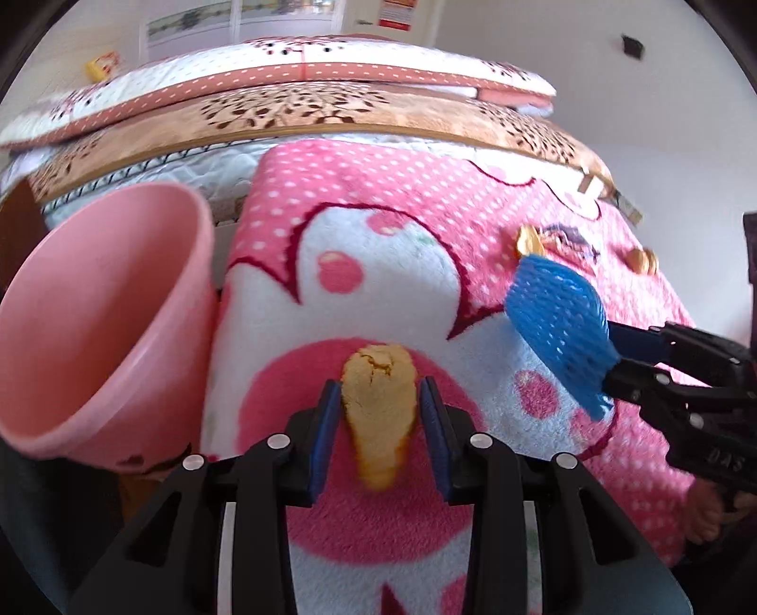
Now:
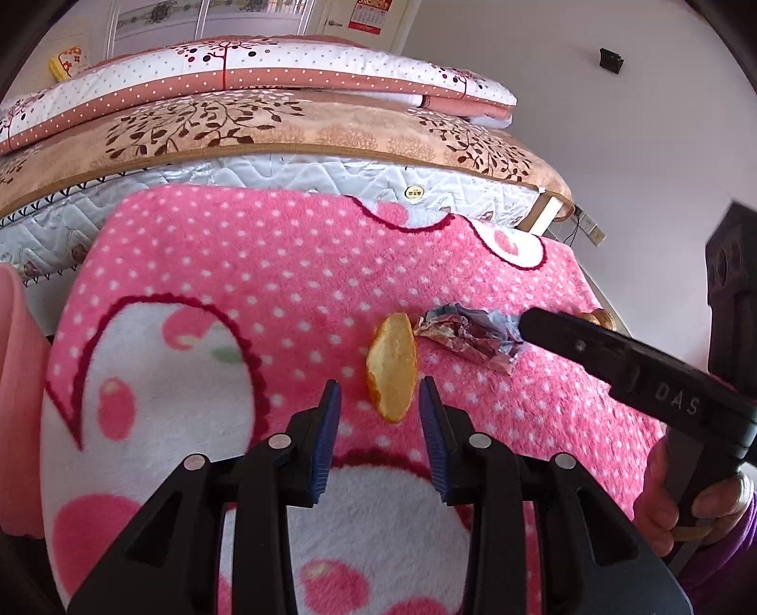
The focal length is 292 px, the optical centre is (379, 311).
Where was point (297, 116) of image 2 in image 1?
[384, 103]
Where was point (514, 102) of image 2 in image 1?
[554, 92]
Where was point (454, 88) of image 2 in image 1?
[502, 81]
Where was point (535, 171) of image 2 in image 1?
[579, 153]
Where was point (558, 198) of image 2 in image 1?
[600, 178]
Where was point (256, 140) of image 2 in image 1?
[356, 120]
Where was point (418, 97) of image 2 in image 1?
[472, 90]
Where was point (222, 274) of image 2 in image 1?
[400, 196]
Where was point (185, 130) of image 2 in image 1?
[289, 109]
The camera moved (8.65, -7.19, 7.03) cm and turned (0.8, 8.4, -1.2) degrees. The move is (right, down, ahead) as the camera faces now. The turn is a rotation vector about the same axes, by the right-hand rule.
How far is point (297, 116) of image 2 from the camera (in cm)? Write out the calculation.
Same point in image 1: (384, 103)
Lens distortion: too large to triangulate
Estimated depth ≈ 39.1 cm
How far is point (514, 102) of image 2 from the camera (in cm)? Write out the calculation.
Same point in image 1: (554, 92)
Lens distortion: too large to triangulate
Estimated depth ≈ 69.6 cm
